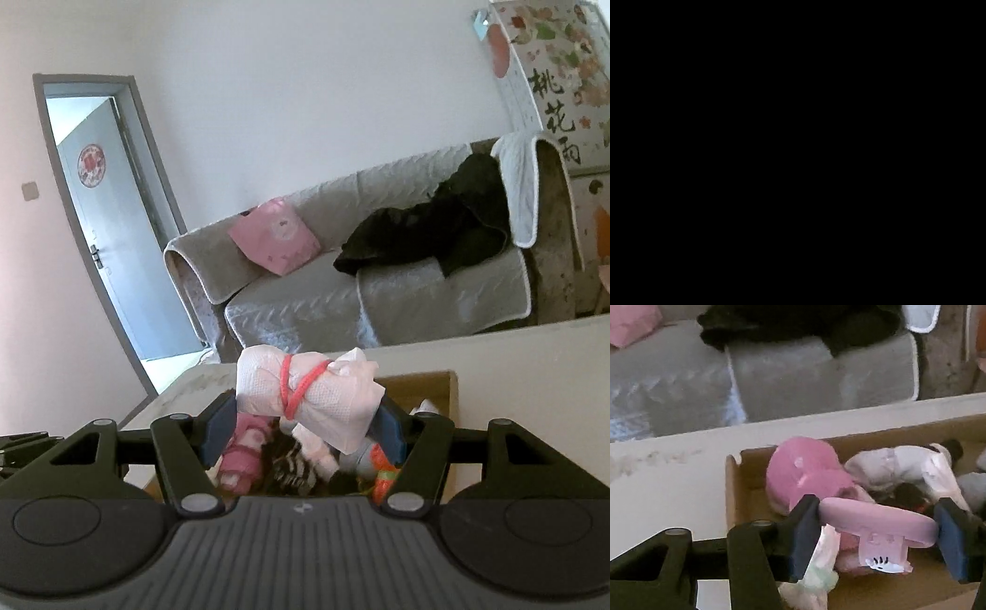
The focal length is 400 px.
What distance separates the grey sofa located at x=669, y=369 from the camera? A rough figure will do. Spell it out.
one hundred twelve centimetres
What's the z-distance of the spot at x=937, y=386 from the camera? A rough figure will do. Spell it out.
one hundred twenty-seven centimetres
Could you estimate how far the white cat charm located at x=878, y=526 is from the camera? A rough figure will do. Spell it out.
fourteen centimetres
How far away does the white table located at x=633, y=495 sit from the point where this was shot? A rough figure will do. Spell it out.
forty-four centimetres
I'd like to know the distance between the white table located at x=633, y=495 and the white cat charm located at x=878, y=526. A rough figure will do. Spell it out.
thirty-eight centimetres
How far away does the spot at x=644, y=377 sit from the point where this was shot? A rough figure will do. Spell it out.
one hundred ten centimetres
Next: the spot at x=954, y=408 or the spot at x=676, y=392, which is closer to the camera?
the spot at x=954, y=408
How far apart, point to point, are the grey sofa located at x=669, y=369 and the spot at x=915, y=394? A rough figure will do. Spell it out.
seventy-seven centimetres
